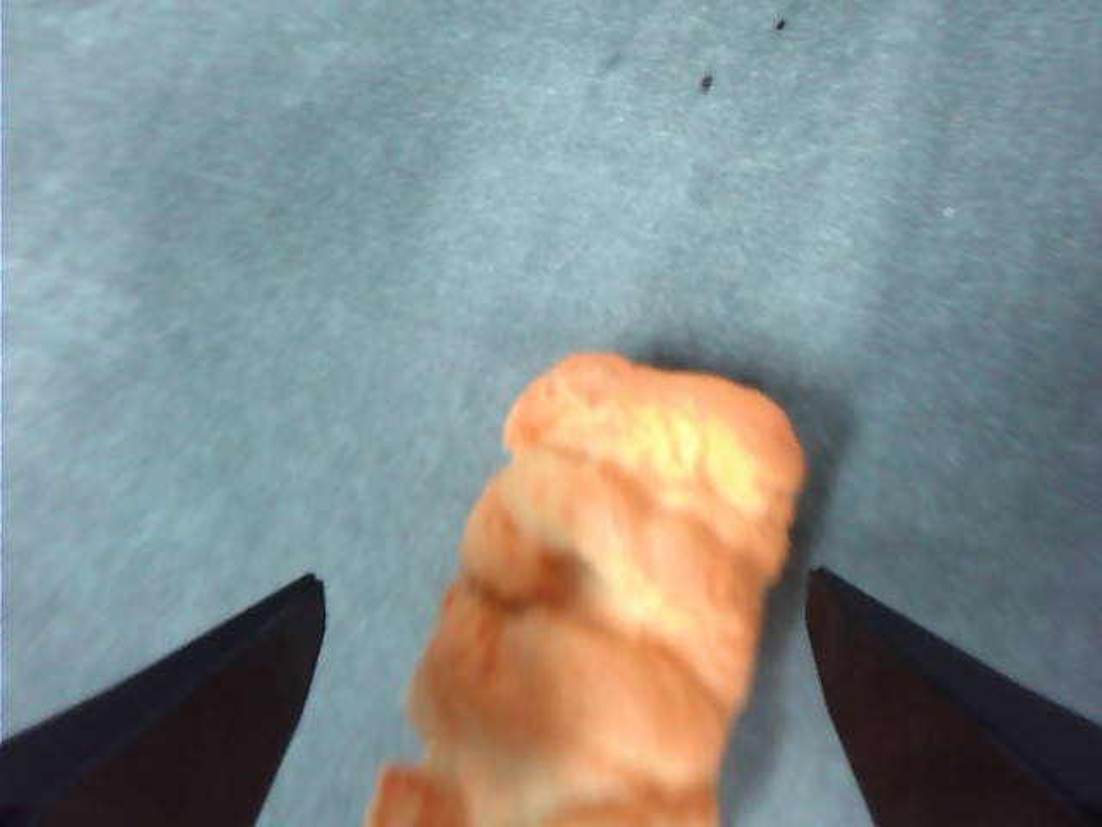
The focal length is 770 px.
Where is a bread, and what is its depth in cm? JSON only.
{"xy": [619, 586], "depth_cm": 12.8}
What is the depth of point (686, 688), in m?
0.124
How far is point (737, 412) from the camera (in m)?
0.136
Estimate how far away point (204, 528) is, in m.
0.187
